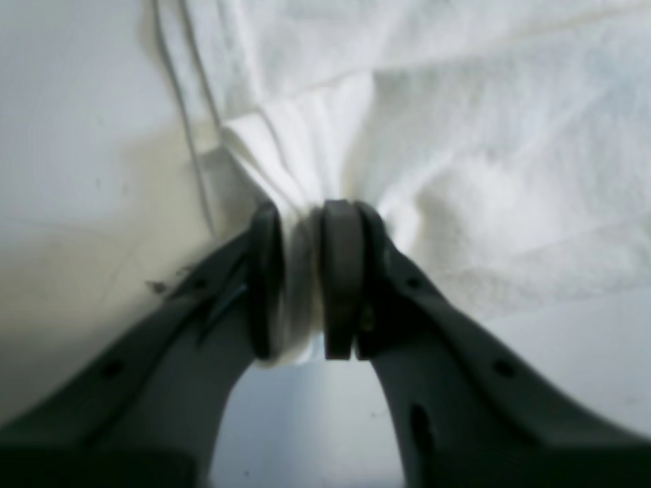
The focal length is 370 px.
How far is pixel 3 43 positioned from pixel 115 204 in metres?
0.070

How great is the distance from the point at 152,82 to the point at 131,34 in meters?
0.018

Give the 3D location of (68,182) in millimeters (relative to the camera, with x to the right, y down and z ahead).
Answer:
(-91, -22, 127)

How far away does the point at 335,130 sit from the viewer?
11.8 cm

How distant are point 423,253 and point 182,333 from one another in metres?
0.078

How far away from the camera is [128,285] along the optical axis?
0.127 metres

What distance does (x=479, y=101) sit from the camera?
0.118 metres

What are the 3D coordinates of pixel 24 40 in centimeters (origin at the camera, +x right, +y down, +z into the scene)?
(-10.6, -7.2, 12.5)

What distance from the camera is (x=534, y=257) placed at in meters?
0.119

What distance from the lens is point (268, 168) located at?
0.364ft

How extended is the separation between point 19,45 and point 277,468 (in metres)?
0.175

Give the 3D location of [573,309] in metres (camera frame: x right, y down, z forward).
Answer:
(0.080, 0.021, 0.121)

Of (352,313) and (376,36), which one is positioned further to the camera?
(376,36)

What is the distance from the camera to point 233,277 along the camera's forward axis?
0.282 ft

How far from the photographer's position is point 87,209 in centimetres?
12.7

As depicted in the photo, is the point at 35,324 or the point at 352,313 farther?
the point at 35,324

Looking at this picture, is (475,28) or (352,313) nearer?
(352,313)

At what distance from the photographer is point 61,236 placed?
0.127m

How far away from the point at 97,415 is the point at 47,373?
0.108 meters

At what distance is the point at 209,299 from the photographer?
78 mm
